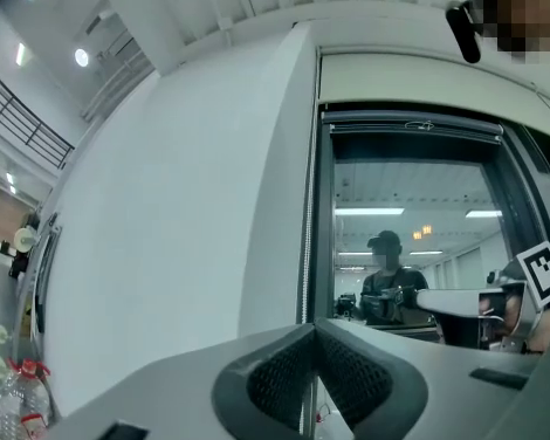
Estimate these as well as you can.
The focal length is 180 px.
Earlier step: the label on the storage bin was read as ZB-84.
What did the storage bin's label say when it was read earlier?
ZB-84

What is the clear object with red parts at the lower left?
A clear plastic bottle

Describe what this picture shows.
A wide-angle view past a gripper shows a white wall beside a dark-framed window, with a person in a cap reflected in the glass and a bottle at the lower left.

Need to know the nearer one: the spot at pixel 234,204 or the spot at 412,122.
It looks like the spot at pixel 234,204 is nearer.

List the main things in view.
Gripper, white wall, dark-framed window, reflected person, ceiling lights, plastic bottle, black-and-white marker

